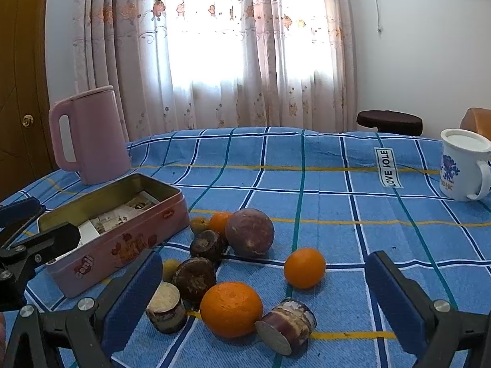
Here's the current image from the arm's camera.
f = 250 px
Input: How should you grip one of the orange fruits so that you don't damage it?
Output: Gently, around its sides
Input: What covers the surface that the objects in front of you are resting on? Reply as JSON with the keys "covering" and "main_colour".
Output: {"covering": "tablecloth", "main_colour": "blue"}
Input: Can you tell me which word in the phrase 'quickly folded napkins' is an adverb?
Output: Quickly
Input: Exceeds 2 cm in width: the smaller orange at (305, 268)? (Y/N)
Output: Y
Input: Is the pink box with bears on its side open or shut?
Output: Open
Input: Distance of the white mug at (464, 166) relative to the smaller orange at (305, 268)?
Output: About 29 cm.
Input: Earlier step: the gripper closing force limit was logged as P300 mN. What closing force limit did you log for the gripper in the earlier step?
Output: The logged closing force limit was P300 mN.
